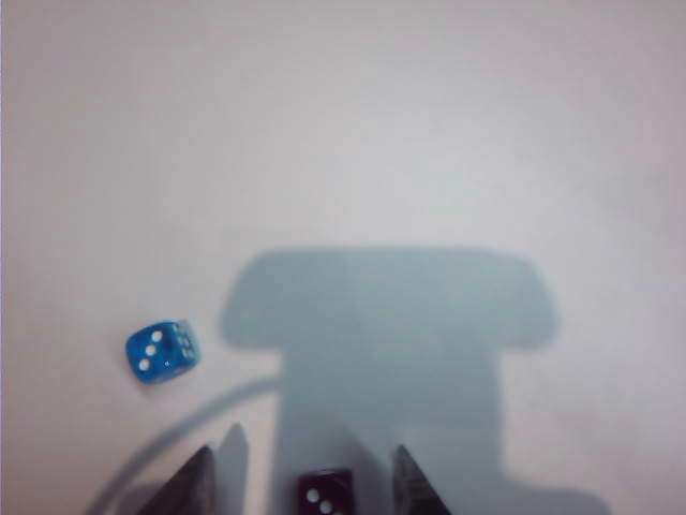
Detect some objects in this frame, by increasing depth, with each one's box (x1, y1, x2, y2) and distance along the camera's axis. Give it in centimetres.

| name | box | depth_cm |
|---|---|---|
| black die | [298, 469, 355, 515] | 10.3 |
| blue die | [125, 321, 199, 383] | 11.6 |

